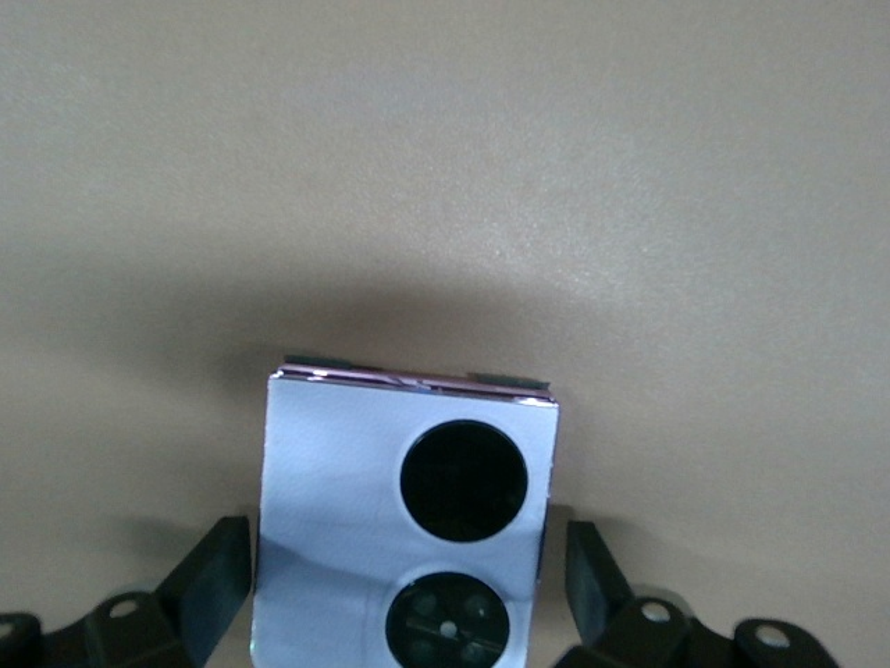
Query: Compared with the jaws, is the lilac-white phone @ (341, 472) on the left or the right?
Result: It's left for the lilac-white phone @ (341, 472).
